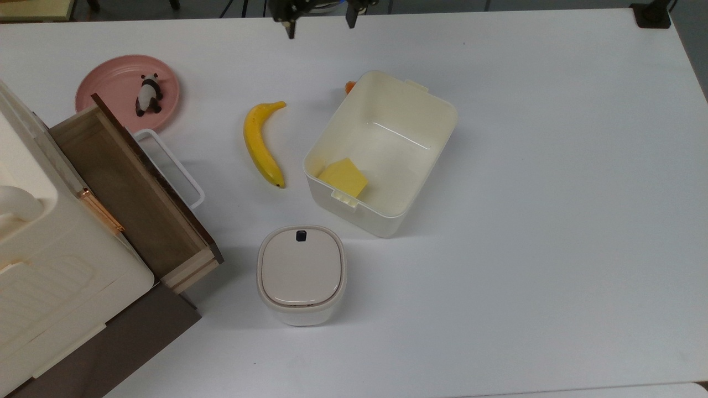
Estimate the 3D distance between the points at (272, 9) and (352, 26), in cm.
12.8
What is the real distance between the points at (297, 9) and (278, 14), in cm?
2.5
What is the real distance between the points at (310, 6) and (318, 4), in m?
0.017
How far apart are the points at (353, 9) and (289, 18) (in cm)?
9.7
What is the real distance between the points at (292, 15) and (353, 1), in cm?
8.4
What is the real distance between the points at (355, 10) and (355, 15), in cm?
0.8
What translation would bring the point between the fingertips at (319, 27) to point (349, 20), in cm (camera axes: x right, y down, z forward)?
4.4, -1.1, 0.0
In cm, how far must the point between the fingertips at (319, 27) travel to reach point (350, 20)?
4.7
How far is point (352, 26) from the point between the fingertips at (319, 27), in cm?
4.8
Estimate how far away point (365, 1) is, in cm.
68.4
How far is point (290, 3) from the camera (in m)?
0.656
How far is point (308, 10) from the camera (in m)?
0.644
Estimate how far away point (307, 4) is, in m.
0.634
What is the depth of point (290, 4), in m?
0.659
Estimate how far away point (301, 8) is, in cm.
63.9
